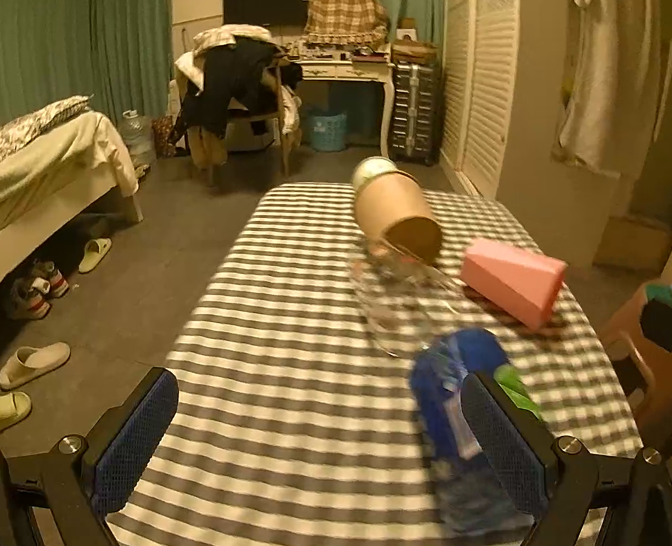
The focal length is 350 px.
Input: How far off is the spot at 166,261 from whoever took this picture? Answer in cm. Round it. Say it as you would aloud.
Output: one hundred twenty-nine centimetres
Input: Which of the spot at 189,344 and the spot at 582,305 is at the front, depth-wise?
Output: the spot at 189,344
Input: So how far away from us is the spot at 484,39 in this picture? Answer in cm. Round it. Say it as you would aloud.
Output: one hundred thirty-eight centimetres
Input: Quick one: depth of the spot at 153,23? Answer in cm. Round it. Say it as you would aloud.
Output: two hundred twenty-four centimetres
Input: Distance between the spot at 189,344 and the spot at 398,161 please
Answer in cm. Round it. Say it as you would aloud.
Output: two hundred thirty-four centimetres
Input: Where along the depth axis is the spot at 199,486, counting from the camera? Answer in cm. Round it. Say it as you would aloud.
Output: seventeen centimetres
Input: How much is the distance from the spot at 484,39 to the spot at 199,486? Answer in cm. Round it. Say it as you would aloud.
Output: two hundred centimetres
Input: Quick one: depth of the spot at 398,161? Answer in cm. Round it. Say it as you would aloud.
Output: two hundred thirty-six centimetres
